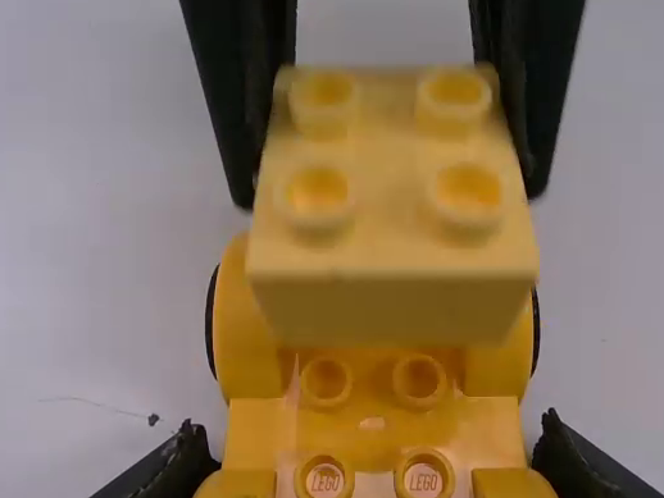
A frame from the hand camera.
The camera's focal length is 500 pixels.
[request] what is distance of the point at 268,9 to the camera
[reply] It's 72 millimetres away.
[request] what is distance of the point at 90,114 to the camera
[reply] It's 165 millimetres away.
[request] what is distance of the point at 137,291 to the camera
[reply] It's 127 millimetres away.
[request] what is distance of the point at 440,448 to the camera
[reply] It's 82 millimetres away.
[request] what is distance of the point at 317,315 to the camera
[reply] It's 65 millimetres away.
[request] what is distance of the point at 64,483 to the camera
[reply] It's 103 millimetres away.
